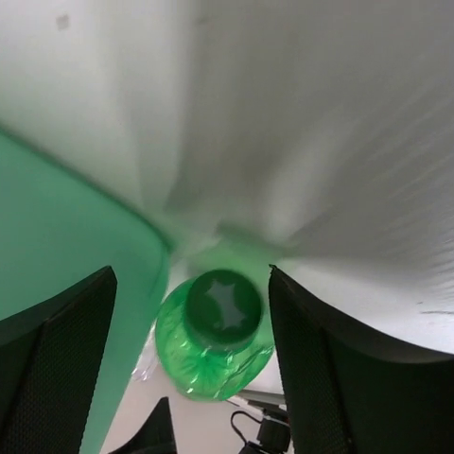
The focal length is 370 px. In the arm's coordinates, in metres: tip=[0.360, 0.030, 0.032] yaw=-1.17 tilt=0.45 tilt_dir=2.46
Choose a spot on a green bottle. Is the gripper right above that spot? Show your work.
Green bottle: pixel (210, 349)
Going straight down, the gripper lands at: (211, 233)
Offset right in the image ≈ 0.017 m
Offset up in the image ≈ -0.018 m
Image right, in the arm's axes = (cos(yaw), sin(yaw)) = (cos(-1.17), sin(-1.17)) = (0.390, -0.921)
Image up, in the arm's axes = (-sin(yaw), cos(yaw)) = (0.921, 0.390)
Move = offset right * image right + offset up * image up = 0.017 * (0.390, -0.921) + (-0.018) * (0.921, 0.390) = (-0.010, -0.023) m
Target = tip + move = (0.360, 0.030) + (-0.010, -0.023) = (0.350, 0.007) m
Distance to move = sqrt((-0.010)^2 + (-0.023)^2) = 0.025 m
Lined up (within 0.02 m)? 0.025 >= 0.02, so no
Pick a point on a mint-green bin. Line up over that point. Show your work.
Mint-green bin: pixel (4, 229)
Going straight down, the gripper lands at: (211, 233)
Offset right in the image ≈ -0.071 m
Offset up in the image ≈ 0.014 m
Image right, in the arm's axes = (cos(yaw), sin(yaw)) = (cos(-1.17), sin(-1.17)) = (0.390, -0.921)
Image up, in the arm's axes = (-sin(yaw), cos(yaw)) = (0.921, 0.390)
Move = offset right * image right + offset up * image up = -0.071 * (0.390, -0.921) + 0.014 * (0.921, 0.390) = (-0.015, 0.071) m
Target = tip + move = (0.360, 0.030) + (-0.015, 0.071) = (0.345, 0.101) m
Distance to move = sqrt((-0.015)^2 + 0.071^2) = 0.073 m
Lined up to begin with (within 0.02 m)? 0.073 >= 0.02, so no
